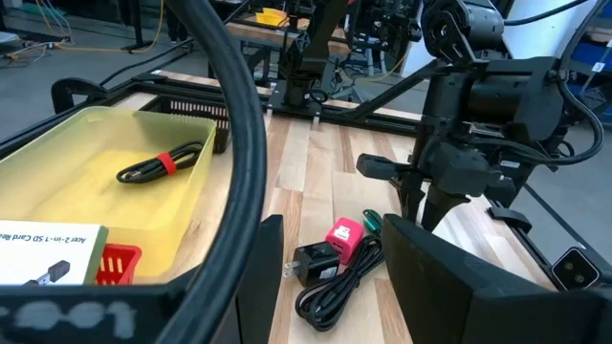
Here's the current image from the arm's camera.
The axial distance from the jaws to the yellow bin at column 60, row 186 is 257 millimeters.
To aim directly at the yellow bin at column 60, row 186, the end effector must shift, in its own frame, down.
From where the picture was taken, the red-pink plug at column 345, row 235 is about 347 millimeters away.
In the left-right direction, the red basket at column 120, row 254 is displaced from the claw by 163 millimeters to the left.
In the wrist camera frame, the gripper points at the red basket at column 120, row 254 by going down.
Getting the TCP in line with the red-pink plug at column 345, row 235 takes 31 millimeters to the right and 127 millimeters down.
